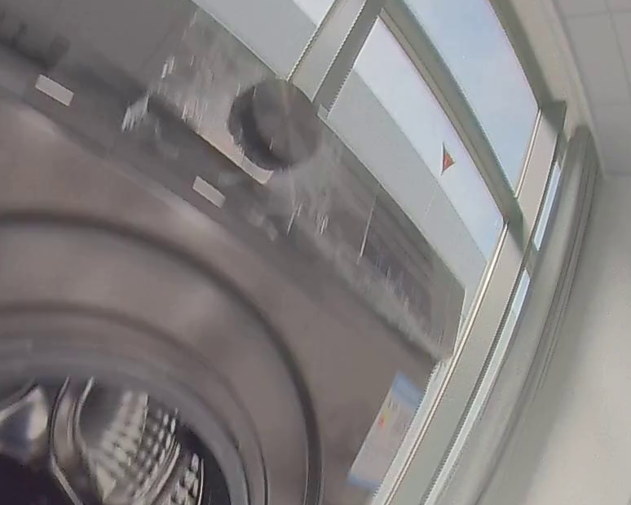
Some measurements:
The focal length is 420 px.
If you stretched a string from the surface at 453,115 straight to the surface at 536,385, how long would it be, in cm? 138.2 cm
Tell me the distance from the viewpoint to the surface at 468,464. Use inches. 75.0 in
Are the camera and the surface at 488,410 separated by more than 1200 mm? yes
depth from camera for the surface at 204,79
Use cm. 24.5 cm
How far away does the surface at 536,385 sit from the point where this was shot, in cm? 210.2 cm
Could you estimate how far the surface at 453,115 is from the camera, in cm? 182.0 cm
